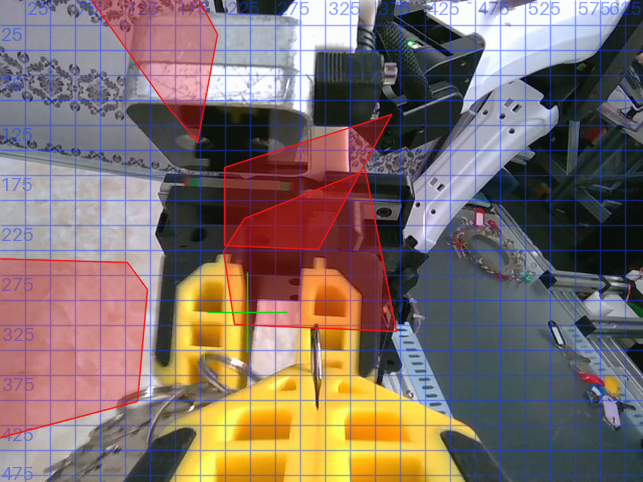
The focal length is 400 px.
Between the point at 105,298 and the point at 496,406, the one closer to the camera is the point at 105,298.
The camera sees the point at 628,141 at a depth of 313 cm.
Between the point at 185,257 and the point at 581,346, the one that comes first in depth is the point at 185,257.
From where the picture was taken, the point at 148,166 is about 67 cm away.
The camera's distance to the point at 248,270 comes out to 15 cm.
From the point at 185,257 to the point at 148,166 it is 60 cm.
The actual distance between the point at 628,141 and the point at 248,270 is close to 401 cm.
